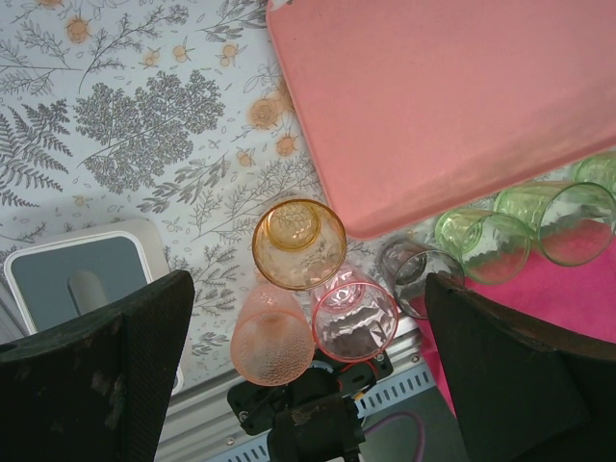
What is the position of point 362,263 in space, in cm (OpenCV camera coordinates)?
(6.7, 3.7, 43.8)

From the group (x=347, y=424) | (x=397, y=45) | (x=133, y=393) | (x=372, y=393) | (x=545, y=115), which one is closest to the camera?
(x=133, y=393)

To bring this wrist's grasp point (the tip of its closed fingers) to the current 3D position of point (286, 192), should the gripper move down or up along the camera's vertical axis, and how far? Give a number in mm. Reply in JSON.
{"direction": "up", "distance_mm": 61}

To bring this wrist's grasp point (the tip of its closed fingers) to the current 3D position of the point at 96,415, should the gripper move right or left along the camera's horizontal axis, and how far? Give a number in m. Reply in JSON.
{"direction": "left", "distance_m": 0.047}

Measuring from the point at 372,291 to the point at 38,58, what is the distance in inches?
15.98

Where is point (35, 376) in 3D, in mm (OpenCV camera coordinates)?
(-46, 25, 64)

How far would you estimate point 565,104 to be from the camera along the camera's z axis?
41.6 cm

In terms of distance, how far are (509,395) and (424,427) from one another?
19.27 inches

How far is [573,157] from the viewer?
1.411ft

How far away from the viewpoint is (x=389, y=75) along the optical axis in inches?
15.27

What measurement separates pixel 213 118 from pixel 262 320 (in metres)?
0.206

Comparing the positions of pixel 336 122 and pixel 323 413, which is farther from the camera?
pixel 336 122

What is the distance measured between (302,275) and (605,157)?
1.227 ft

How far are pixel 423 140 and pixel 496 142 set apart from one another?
0.085m

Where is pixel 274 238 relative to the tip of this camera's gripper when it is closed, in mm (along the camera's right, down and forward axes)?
(-33, -12, 263)

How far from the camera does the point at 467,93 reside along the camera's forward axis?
0.401 metres

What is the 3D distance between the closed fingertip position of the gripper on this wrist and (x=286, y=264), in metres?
0.243

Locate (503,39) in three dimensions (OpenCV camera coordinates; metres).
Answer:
(0.210, -0.202, 0.393)

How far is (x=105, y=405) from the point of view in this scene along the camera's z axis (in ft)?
0.282

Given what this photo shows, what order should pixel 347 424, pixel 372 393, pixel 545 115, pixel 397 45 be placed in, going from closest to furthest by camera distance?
1. pixel 347 424
2. pixel 397 45
3. pixel 545 115
4. pixel 372 393

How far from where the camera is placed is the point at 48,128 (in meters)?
0.366

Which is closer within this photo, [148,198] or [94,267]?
[94,267]

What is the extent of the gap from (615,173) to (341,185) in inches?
12.59

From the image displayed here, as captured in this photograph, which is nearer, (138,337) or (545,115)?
(138,337)

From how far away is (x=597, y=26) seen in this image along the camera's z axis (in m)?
0.400

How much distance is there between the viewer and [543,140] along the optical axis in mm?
423

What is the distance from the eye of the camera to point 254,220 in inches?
16.20
